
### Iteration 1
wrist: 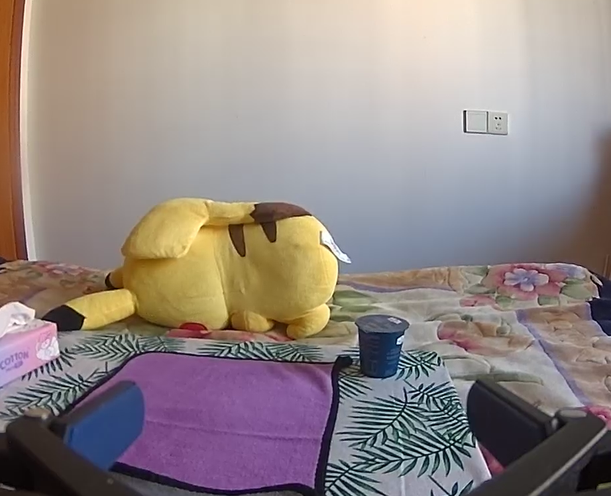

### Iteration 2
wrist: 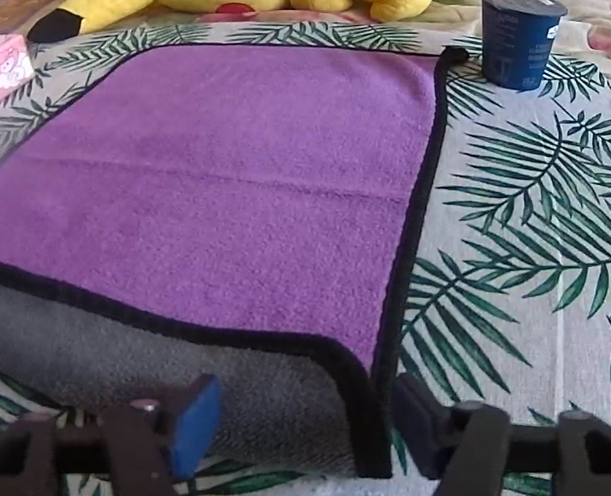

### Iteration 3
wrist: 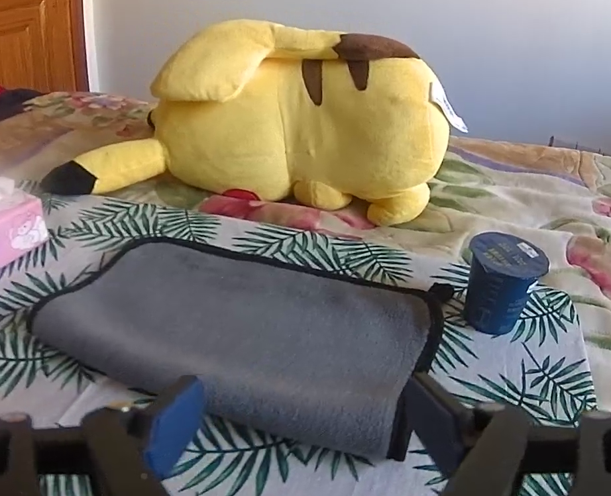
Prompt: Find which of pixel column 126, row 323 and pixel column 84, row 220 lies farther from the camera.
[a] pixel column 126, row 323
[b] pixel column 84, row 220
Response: [b]

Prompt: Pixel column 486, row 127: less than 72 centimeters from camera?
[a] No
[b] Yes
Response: [a]

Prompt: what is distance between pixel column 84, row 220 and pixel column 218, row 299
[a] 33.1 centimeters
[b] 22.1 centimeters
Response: [b]

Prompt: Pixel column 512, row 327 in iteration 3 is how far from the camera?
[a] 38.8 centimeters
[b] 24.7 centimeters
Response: [a]

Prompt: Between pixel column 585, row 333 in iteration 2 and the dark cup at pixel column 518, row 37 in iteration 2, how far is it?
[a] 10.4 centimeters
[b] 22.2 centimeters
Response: [b]

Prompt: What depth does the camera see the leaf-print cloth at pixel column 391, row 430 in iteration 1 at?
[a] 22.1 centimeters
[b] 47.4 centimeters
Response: [b]

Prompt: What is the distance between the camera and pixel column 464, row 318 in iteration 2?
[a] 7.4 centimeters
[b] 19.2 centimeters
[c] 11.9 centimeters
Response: [b]

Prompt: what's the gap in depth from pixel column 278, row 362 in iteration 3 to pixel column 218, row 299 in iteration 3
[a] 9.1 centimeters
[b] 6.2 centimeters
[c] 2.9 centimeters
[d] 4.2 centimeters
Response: [b]

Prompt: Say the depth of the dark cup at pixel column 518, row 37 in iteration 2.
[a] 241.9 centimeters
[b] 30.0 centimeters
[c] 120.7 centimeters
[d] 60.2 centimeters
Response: [b]

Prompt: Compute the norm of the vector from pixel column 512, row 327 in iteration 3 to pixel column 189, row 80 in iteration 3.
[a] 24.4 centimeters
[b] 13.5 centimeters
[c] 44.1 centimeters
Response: [c]

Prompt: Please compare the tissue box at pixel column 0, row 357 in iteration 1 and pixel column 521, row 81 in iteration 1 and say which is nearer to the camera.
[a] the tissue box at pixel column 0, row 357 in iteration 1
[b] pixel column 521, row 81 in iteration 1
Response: [a]

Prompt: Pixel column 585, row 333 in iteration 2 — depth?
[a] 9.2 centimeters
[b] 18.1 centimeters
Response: [b]

